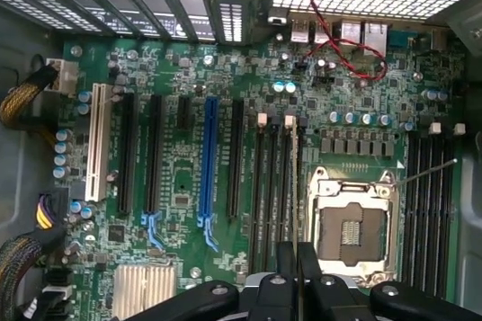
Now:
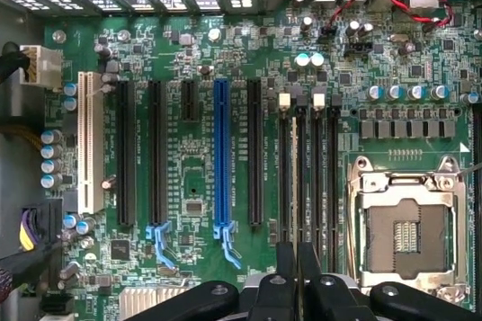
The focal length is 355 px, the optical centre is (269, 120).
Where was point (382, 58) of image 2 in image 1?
[342, 90]
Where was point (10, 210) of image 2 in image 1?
[26, 195]
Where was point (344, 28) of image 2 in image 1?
[314, 63]
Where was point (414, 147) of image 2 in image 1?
[361, 162]
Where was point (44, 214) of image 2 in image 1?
[56, 199]
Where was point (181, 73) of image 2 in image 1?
[178, 89]
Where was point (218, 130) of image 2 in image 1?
[207, 139]
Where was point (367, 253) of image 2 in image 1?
[319, 244]
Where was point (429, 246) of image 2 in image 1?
[368, 241]
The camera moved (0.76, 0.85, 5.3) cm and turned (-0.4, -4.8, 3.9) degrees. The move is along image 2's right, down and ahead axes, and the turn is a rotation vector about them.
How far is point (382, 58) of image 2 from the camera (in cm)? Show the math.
Match in image 1: (342, 90)
Lens distortion: small
Corrected for the turn = (342, 90) rotated by (0.4, 4.8, -3.9) degrees = (371, 81)
Disparity in y = 81 - 58 = 23 px
Pixels from centre = 81 - 120 = -39 px
Depth = (focal length * move down - pixels from centre * move ahead) / disparity = (355 * 0.85 - (-39) * 5.3) / 23 = (301.75 - (-206.7)) / 23 = 508.45 / 23 = 22.1 cm
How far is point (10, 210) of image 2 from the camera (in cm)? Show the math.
Match in image 1: (26, 195)
Lens distortion: small
Corrected for the turn = (26, 195) rotated by (0.4, 4.8, -3.9) degrees = (73, 203)
Disparity in x = 73 - 10 = 63 px
Pixels from centre = 73 - 269 = -196 px
Depth = (focal length * move right - pixels from centre * move ahead) / disparity = (355 * 0.76 - (-196) * 5.3) / 63 = (269.8 - (-1038.8)) / 63 = 1308.6 / 63 = 20.8 cm
